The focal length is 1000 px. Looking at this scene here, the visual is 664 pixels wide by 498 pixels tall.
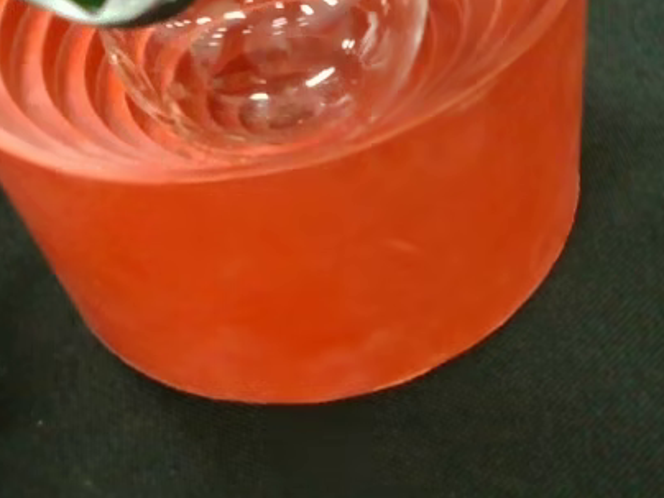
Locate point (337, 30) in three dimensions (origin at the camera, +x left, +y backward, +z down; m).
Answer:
(-0.001, -0.147, -0.032)

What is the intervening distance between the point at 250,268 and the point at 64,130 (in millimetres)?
36

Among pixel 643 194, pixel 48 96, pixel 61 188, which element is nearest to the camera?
pixel 61 188

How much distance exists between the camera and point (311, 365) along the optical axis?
0.144 m

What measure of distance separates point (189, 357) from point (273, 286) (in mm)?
23

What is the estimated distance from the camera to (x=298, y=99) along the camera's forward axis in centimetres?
15.0

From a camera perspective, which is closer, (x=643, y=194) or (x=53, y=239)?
(x=53, y=239)

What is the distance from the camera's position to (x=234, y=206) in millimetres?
119

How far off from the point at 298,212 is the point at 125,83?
0.140ft

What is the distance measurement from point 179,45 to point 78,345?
0.054m

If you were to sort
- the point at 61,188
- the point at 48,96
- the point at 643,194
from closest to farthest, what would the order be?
the point at 61,188
the point at 48,96
the point at 643,194

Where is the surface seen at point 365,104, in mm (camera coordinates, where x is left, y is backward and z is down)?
(-5, -147, -21)

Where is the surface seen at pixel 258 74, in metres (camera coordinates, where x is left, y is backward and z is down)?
(0.011, -0.149, -0.026)

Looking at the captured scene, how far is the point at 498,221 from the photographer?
13.9cm

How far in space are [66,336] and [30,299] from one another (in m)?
0.011

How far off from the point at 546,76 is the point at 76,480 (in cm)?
8.9

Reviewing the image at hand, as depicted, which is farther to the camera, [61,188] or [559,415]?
[559,415]

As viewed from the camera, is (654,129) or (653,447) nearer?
(653,447)

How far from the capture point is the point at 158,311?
13.8 centimetres

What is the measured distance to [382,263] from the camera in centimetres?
13.1

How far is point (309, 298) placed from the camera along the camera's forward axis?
5.23 inches

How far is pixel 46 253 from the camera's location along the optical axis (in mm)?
150

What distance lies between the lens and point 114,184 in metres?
0.119
